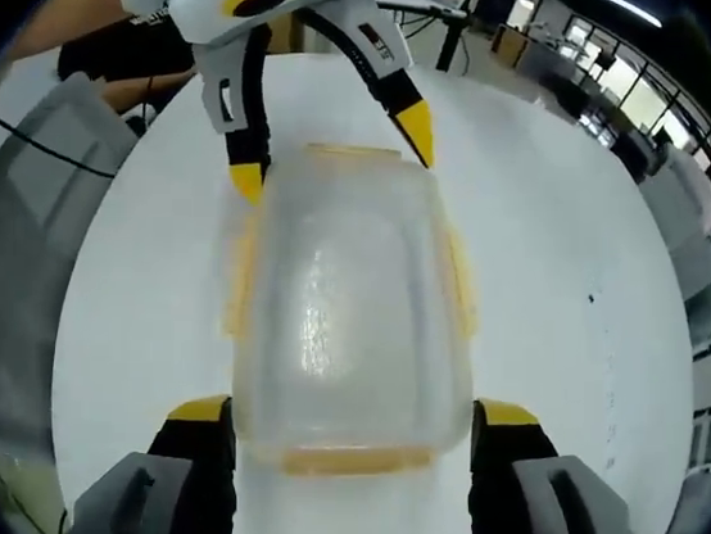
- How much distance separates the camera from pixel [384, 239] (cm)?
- 19.0 centimeters from the camera.
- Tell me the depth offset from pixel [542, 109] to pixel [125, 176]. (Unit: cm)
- Looks like -25.0 centimeters.
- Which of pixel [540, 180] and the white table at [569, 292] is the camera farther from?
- I'd go with pixel [540, 180].
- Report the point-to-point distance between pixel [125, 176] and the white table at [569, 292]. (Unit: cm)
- The distance is about 53.1 centimeters.
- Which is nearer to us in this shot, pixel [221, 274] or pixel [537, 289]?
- That would be pixel [221, 274].
